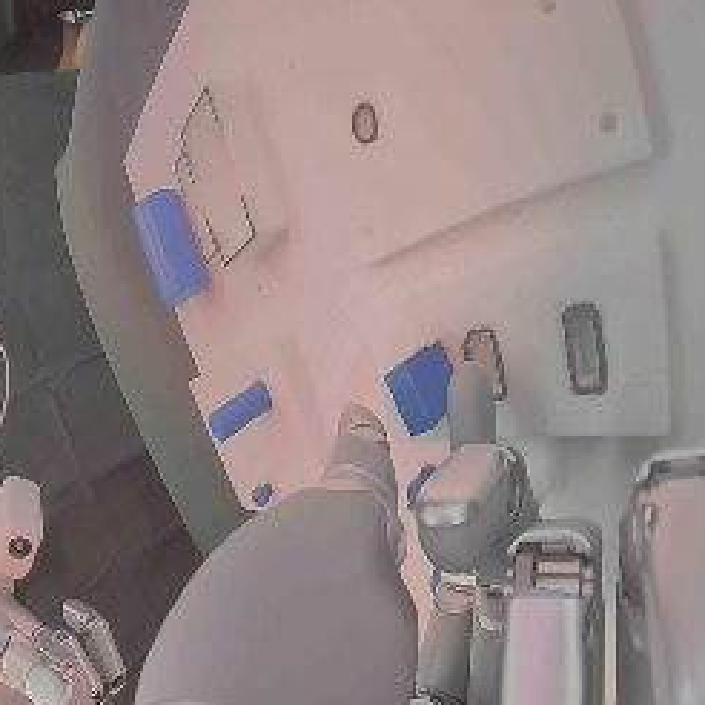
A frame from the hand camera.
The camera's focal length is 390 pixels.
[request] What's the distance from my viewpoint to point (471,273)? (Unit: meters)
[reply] Approximately 0.134 meters.
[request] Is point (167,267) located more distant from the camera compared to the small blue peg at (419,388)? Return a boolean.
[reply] True
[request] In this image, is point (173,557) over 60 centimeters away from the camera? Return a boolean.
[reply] True
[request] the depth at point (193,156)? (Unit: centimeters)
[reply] Approximately 20.7 centimeters.
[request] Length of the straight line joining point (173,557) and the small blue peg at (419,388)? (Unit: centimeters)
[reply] Approximately 127.7 centimeters.
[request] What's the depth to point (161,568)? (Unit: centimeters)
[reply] Approximately 108.8 centimeters.
